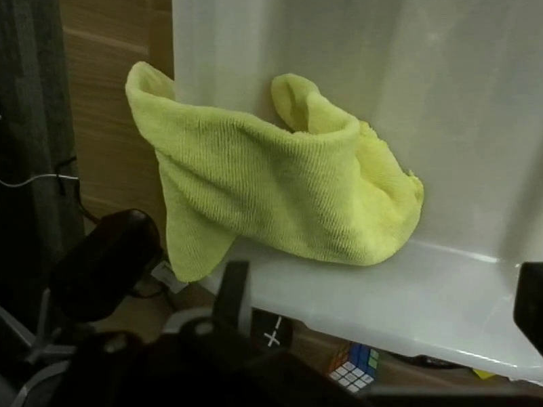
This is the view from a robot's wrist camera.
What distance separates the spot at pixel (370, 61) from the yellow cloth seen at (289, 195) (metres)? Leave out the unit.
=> 0.119
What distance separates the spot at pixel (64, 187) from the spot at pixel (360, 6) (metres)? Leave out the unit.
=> 1.889
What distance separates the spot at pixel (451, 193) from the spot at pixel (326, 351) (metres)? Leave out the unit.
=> 0.542
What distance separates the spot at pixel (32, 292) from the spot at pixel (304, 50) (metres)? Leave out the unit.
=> 2.454
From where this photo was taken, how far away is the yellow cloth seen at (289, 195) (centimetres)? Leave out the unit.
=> 28.8
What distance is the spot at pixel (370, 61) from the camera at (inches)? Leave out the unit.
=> 13.3
